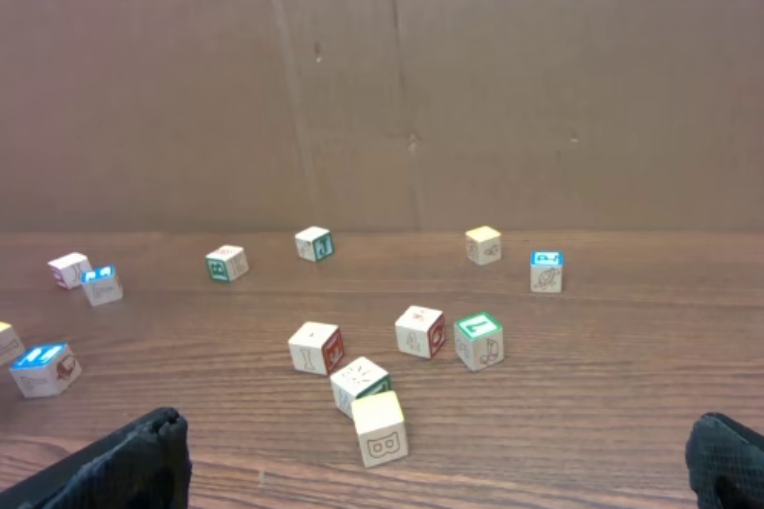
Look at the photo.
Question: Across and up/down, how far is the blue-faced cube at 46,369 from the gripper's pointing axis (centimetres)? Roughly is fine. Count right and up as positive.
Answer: [-32, -18]

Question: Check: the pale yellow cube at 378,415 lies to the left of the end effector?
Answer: yes

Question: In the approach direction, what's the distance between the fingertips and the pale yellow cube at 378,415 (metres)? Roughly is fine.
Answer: 0.17

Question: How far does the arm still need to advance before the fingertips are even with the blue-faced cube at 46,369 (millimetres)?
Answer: 244

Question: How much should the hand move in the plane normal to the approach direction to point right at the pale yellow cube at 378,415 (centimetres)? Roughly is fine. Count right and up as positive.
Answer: [-5, -15]

